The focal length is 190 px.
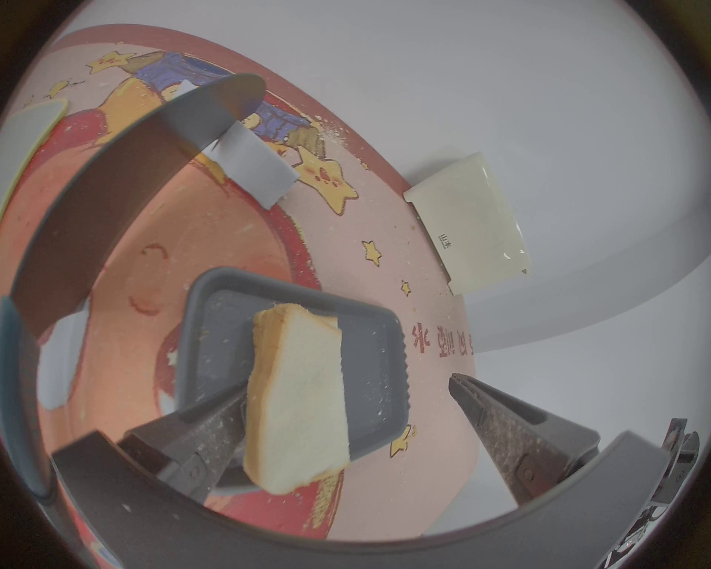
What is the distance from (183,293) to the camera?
8.7 cm

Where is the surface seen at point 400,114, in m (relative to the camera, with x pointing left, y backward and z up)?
(-0.083, -0.268, 0.305)

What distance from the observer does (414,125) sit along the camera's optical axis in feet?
0.930

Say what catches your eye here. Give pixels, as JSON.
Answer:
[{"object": "grey tray", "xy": [371, 347]}]

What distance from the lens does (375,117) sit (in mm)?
278

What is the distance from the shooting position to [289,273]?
13.5 cm

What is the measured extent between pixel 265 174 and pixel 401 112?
11.76 inches

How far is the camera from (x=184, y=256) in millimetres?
92

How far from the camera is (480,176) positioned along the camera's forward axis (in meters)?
0.270

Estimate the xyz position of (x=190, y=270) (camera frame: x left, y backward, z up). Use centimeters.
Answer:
(9.8, -9.3, 0.9)

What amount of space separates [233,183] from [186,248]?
6.6 cm

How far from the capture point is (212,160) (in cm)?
11.5

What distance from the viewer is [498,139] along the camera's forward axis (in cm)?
26.8
